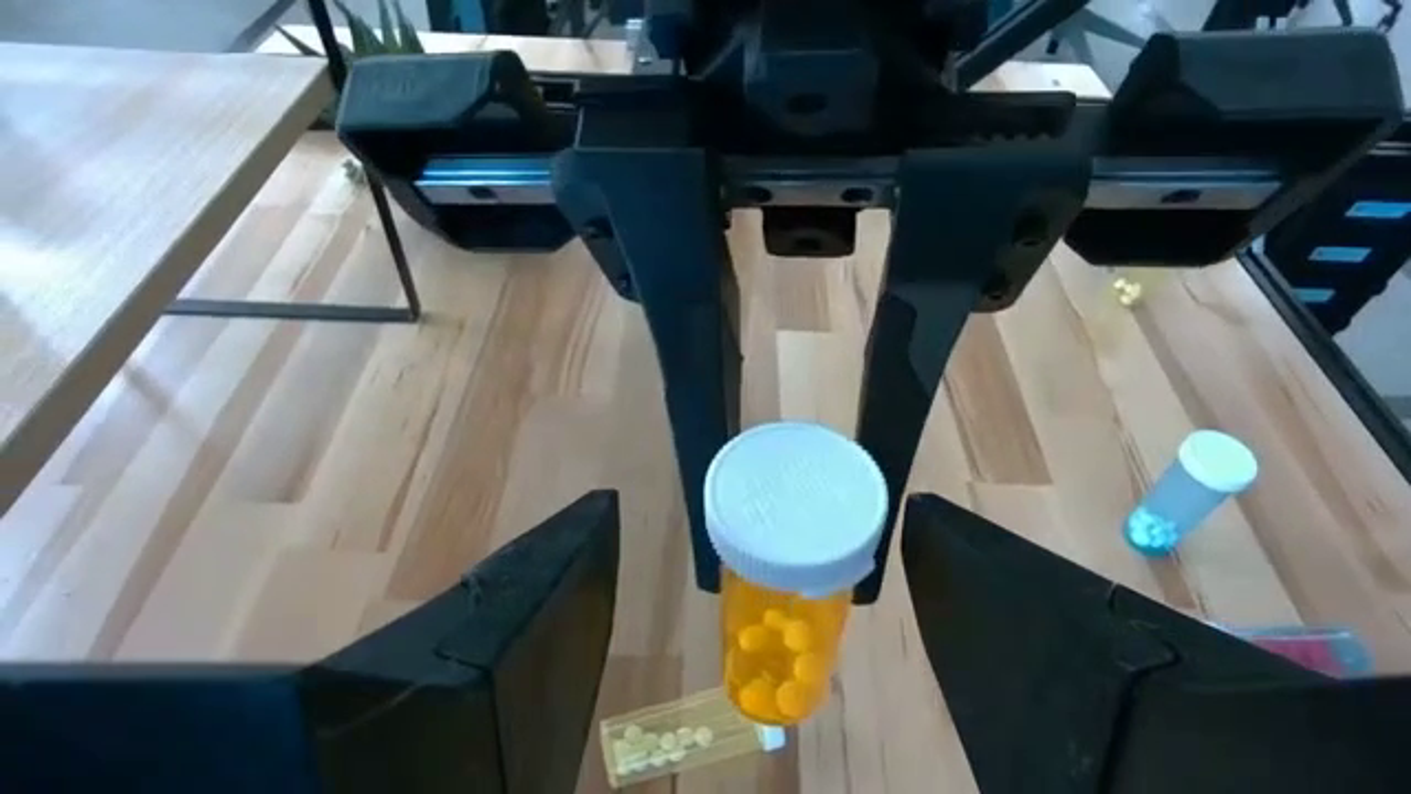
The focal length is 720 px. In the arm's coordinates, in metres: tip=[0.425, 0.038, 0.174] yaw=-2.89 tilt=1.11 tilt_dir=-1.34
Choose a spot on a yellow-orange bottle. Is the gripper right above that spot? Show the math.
Yellow-orange bottle: pixel (796, 486)
Spot straight below the gripper: (776, 527)
Offset right in the picture: about 0.002 m
Offset up in the picture: about -0.001 m
Picture right, in the arm's axes = (cos(yaw), sin(yaw)) = (cos(-2.89), sin(-2.89)) = (-0.969, -0.249)
Picture up, in the arm's axes = (-sin(yaw), cos(yaw)) = (0.249, -0.969)
Move = offset right * picture right + offset up * picture up = 0.002 * (-0.969, -0.249) + (-0.001) * (0.249, -0.969) = (-0.002, 0.000) m
New position = tip + move = (0.425, 0.038) + (-0.002, 0.000) = (0.423, 0.038) m
Length of the move = sqrt((-0.002)^2 + 0.000^2) = 0.002 m
Lined up (within 0.02 m)? 0.002 < 0.02, so yes
